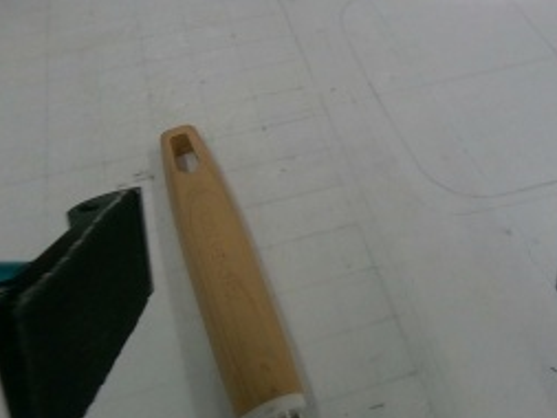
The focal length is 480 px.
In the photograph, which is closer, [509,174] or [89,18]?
[509,174]

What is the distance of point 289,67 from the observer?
0.23m

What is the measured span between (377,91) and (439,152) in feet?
0.14

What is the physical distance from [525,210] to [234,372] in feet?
0.42

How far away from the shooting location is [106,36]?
0.25 meters

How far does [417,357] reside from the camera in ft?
0.52

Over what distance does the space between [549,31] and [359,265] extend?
17.4cm

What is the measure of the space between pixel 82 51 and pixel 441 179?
0.19 m

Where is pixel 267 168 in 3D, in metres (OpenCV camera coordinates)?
(-0.004, -0.017, 0.202)

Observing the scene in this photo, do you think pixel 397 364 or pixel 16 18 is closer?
pixel 397 364

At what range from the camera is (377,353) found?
0.524 ft

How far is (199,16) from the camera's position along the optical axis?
0.849 feet

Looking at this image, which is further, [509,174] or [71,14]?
[71,14]

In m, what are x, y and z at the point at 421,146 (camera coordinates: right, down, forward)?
(0.062, -0.027, 0.205)

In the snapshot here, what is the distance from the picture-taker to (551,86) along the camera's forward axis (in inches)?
8.69

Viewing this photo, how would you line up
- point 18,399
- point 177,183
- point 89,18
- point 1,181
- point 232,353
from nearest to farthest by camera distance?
point 18,399 → point 232,353 → point 177,183 → point 1,181 → point 89,18

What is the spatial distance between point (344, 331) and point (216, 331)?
0.04 m

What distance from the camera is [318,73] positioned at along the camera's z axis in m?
0.23

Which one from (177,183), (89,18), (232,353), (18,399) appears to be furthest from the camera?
(89,18)

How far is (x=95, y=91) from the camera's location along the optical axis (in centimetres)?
23.1

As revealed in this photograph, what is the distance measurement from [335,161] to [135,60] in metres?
0.12

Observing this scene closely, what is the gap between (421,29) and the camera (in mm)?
246

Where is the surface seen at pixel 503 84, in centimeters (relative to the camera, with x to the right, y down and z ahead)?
(10.8, -6.0, 22.3)
